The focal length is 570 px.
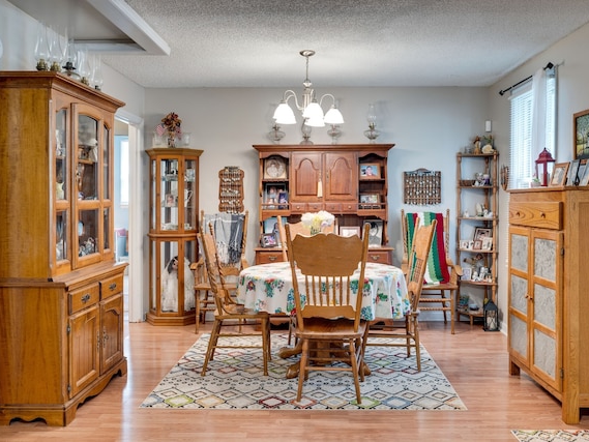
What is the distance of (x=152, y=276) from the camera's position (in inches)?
248

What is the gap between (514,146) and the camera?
5537 mm

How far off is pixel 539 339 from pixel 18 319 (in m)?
3.22

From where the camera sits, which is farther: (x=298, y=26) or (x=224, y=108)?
(x=224, y=108)

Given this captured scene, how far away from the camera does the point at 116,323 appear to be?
13.6ft

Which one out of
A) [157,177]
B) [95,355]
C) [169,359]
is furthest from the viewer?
[157,177]

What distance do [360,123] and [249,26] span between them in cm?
246

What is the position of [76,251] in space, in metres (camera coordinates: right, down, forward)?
(-1.37, 0.19, 3.57)

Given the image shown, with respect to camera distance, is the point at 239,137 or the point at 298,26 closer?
the point at 298,26

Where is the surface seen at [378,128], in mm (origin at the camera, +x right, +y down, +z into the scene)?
(935, -1027, 6321)

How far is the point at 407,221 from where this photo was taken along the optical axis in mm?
6130

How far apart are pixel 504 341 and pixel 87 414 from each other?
12.3ft

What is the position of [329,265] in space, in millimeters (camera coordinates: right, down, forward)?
(218, 276, 3516)

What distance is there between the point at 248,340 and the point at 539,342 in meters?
2.63

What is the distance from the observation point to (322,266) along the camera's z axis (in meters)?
3.52

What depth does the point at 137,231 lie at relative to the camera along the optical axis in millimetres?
6330

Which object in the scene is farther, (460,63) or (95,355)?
(460,63)

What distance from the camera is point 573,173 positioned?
13.4 ft

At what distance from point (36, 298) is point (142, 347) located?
2017mm

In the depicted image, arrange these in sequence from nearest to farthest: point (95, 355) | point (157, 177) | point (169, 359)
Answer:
1. point (95, 355)
2. point (169, 359)
3. point (157, 177)

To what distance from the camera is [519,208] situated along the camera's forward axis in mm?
4060

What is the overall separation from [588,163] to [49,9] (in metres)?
3.74

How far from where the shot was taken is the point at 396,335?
14.4 ft
